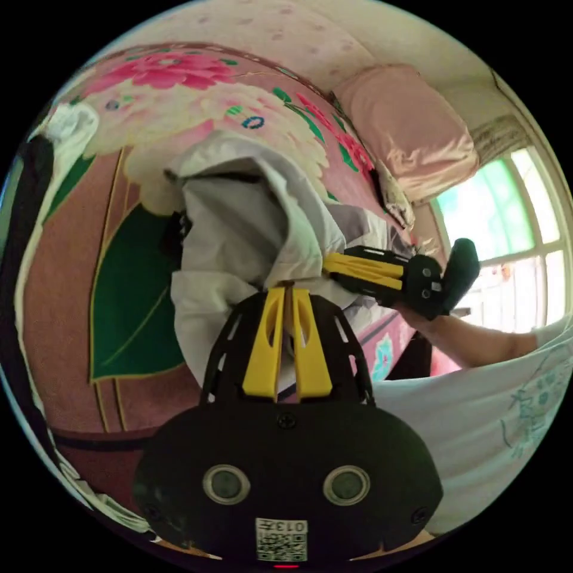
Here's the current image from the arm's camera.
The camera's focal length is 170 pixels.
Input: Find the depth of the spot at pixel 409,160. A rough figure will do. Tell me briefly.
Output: Roughly 815 mm.
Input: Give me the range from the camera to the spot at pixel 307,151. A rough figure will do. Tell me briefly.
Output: The depth is 401 mm.
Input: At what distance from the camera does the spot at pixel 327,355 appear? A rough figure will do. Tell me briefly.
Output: Depth: 75 mm.
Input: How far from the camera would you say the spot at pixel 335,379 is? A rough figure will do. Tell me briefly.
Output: 65 mm.
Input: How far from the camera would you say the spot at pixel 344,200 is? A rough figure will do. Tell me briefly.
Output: It's 464 mm away.
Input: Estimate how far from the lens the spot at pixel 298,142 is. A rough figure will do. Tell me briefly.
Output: Roughly 385 mm from the viewpoint.
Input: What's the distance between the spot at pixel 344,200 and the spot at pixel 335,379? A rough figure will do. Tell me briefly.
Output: I'd say 533 mm.
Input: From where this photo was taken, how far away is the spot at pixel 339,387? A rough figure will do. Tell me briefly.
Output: Maybe 61 mm.
